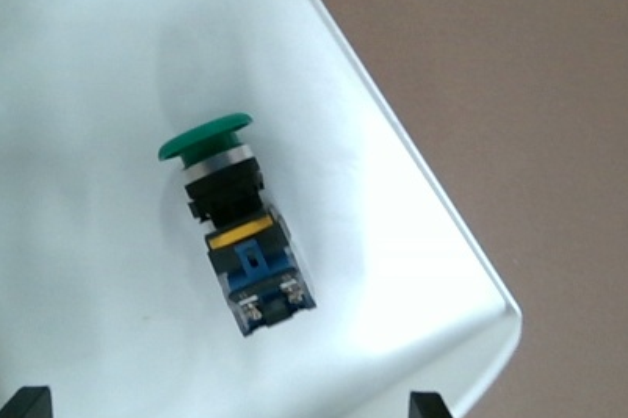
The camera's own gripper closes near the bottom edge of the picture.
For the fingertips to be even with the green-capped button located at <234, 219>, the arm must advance 2.6 inches.
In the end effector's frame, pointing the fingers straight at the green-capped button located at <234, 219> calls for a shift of 0.2 inches left and 1.6 inches up.
